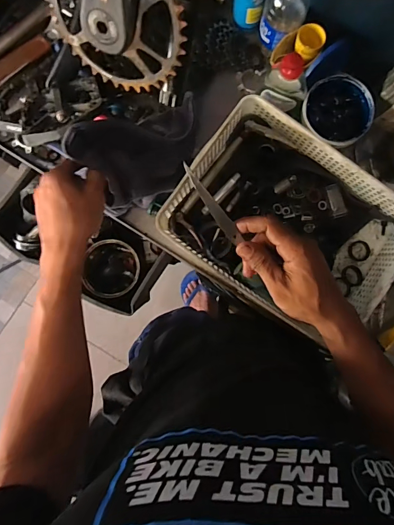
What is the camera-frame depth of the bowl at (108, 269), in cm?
66.5
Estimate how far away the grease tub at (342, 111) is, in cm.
56.5
